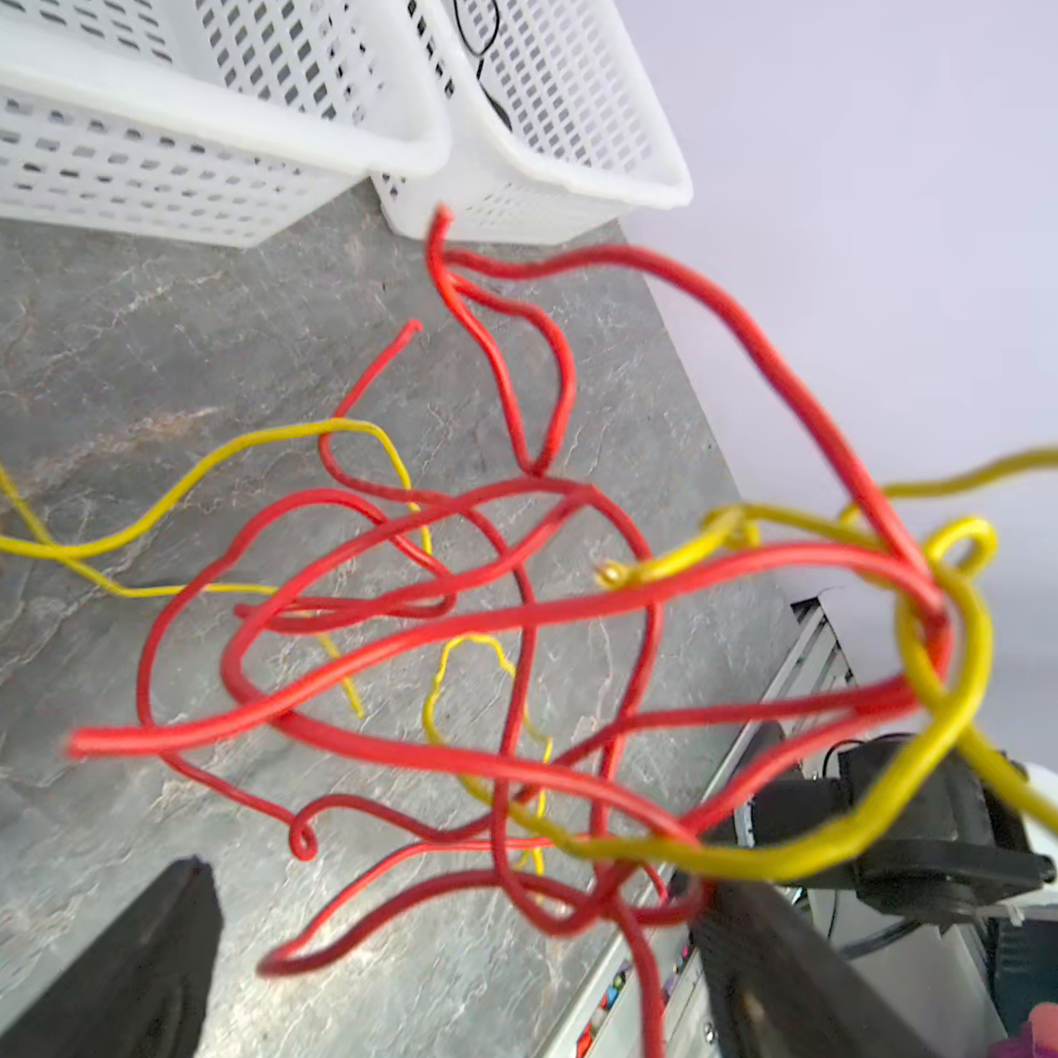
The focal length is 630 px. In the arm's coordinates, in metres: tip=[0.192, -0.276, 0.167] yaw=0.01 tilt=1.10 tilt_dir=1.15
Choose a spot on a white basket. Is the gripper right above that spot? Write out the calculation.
White basket: pixel (190, 115)
Where the gripper would land: (129, 898)
Gap right in the image: about -0.055 m (measured parallel to the ground, though from here the point appears right of the landing spot)
Gap up in the image: about 0.178 m
Image right, in the arm's axes = (cos(yaw), sin(yaw)) = (cos(0.01), sin(0.01)) = (1.000, 0.010)
Image up, in the arm's axes = (-sin(yaw), cos(yaw)) = (-0.010, 1.000)
Move = gap right * image right + gap up * image up = -0.055 * (1.000, 0.010) + 0.178 * (-0.010, 1.000) = (-0.057, 0.177) m
New position = tip + move = (0.192, -0.276) + (-0.057, 0.177) = (0.135, -0.099) m
Distance to move = sqrt((-0.057)^2 + 0.177^2) = 0.186 m
Lined up (within 0.02 m)? 0.186 >= 0.02, so no
